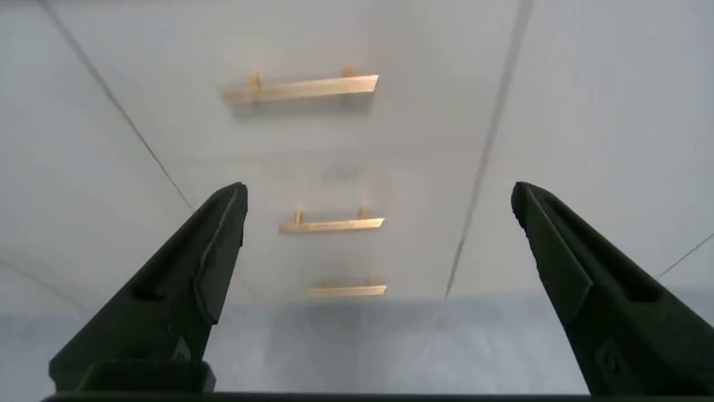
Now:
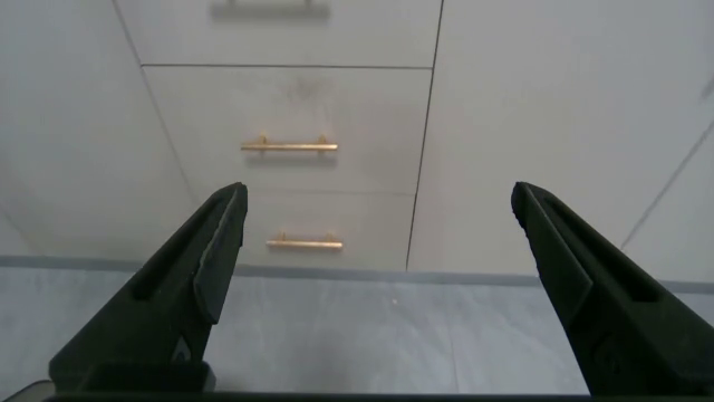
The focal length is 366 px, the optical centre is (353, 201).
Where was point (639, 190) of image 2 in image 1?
[699, 245]
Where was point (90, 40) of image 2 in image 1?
[132, 180]
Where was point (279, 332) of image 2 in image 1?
[333, 387]
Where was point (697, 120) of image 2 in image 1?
out of view
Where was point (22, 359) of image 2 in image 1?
out of view
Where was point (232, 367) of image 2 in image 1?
out of view
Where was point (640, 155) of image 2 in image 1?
[704, 220]
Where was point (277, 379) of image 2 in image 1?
out of view
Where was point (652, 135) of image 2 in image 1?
out of view
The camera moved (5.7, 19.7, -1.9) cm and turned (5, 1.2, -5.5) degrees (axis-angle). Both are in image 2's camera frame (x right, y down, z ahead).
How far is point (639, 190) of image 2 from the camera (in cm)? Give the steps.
Same point in image 1: (699, 245)
Lens distortion: small
Corrected for the turn = (699, 245) rotated by (-5, -1.2, 5.5) degrees = (684, 309)
Disparity in y = 309 - 190 = 119 px
Pixels from centre = 309 - 201 = 108 px
Depth = (focal length * move down - pixels from centre * move ahead) / disparity = (366 * 19.7 - 108 * (-1.9)) / 119 = (7210.2 - (-205.2)) / 119 = 7415.4 / 119 = 62.3 cm
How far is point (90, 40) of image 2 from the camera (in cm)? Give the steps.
Same point in image 1: (132, 180)
Lens distortion: small
Corrected for the turn = (132, 180) rotated by (-5, -1.2, 5.5) degrees = (124, 190)
Disparity in y = 190 - 40 = 150 px
Pixels from centre = 190 - 201 = -11 px
Depth = (focal length * move down - pixels from centre * move ahead) / disparity = (366 * 19.7 - (-11) * (-1.9)) / 150 = (7210.2 - 20.9) / 150 = 7189.3 / 150 = 47.9 cm
